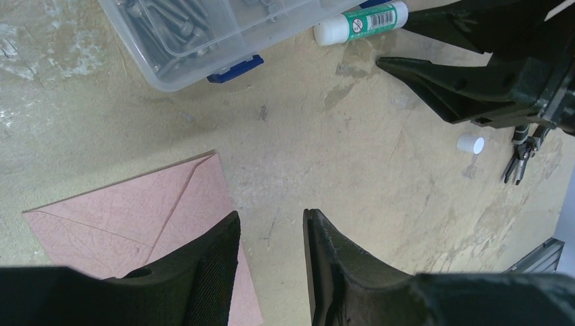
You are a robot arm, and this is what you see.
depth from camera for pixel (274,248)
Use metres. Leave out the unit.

0.249

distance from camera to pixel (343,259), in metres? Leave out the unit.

0.088

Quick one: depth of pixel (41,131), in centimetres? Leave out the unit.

15.0

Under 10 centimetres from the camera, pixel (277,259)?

no

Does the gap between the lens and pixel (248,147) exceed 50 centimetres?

no

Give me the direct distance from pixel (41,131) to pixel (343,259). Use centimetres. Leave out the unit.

16.5

